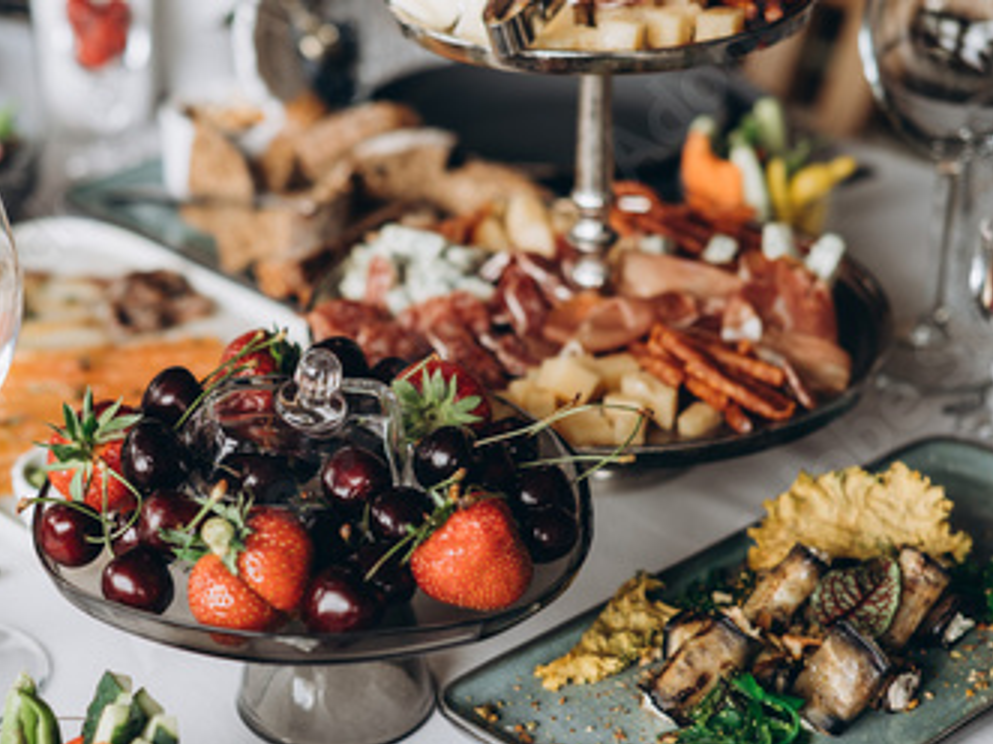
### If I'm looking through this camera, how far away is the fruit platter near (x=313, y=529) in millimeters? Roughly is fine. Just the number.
851

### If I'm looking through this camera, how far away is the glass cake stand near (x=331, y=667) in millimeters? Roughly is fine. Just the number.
915

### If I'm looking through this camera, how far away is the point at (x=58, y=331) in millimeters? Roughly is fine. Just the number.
1213

